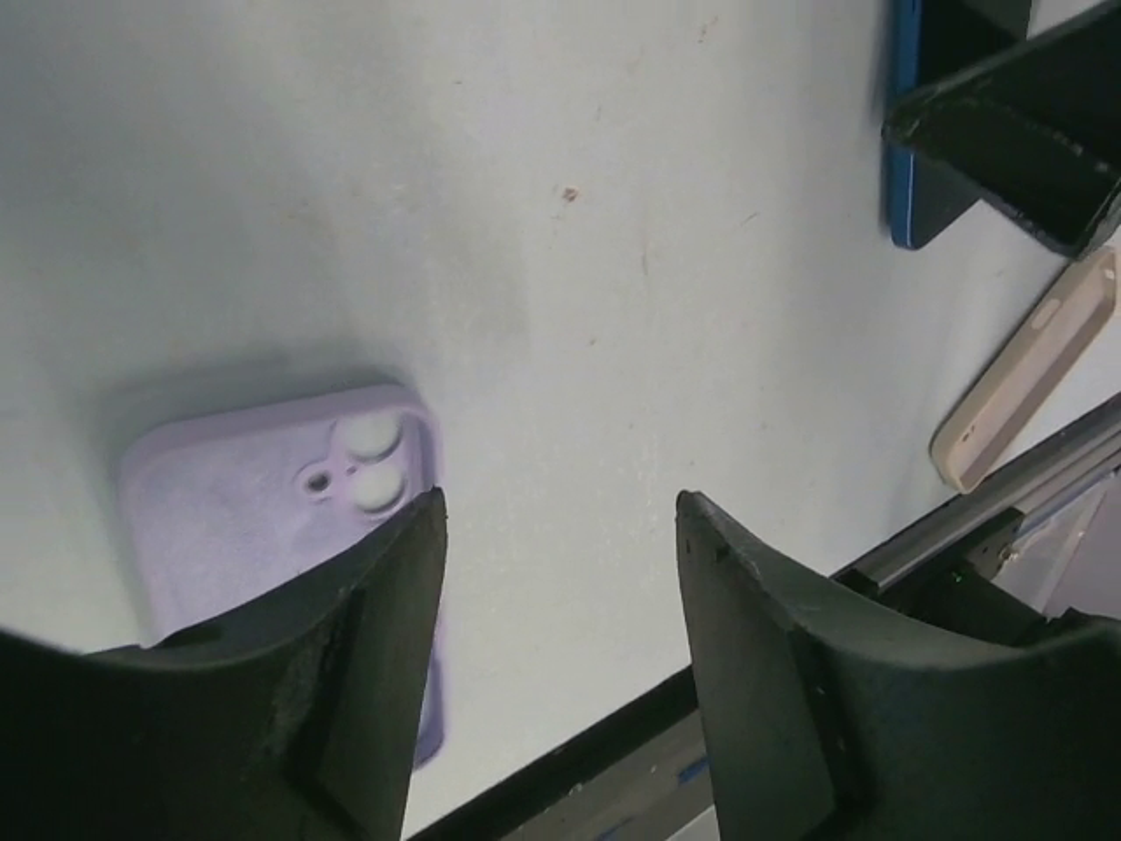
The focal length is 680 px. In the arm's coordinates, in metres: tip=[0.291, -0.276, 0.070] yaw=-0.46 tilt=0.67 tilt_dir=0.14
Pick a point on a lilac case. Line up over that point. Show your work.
Lilac case: at (239, 500)
Where the gripper would land: (451, 399)
Gap right in the picture ≈ -0.058 m
Gap up in the picture ≈ -0.011 m
Picture right, in the arm's axes = (cos(yaw), sin(yaw)) = (cos(-0.46), sin(-0.46)) = (0.896, -0.444)
Picture up, in the arm's axes = (-sin(yaw), cos(yaw)) = (0.444, 0.896)
Move = gap right * picture right + gap up * picture up = -0.058 * (0.896, -0.444) + (-0.011) * (0.444, 0.896) = (-0.057, 0.016) m
Goal = tip + move = (0.291, -0.276) + (-0.057, 0.016) = (0.234, -0.260) m
Length of the move = sqrt((-0.057)^2 + 0.016^2) = 0.059 m
Already lined up (within 0.02 m)? 0.059 >= 0.02, so no
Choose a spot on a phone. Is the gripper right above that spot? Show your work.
Phone: at (943, 35)
Where the gripper would land: (451, 399)
Gap right in the picture ≈ 0.175 m
Gap up in the picture ≈ 0.086 m
Picture right, in the arm's axes = (cos(yaw), sin(yaw)) = (cos(-0.46), sin(-0.46)) = (0.896, -0.444)
Picture up, in the arm's axes = (-sin(yaw), cos(yaw)) = (0.444, 0.896)
Move = gap right * picture right + gap up * picture up = 0.175 * (0.896, -0.444) + 0.086 * (0.444, 0.896) = (0.195, -0.001) m
Goal = tip + move = (0.291, -0.276) + (0.195, -0.001) = (0.486, -0.277) m
Length of the move = sqrt(0.195^2 + (-0.001)^2) = 0.195 m
Lined up (within 0.02 m)? 0.195 >= 0.02, so no
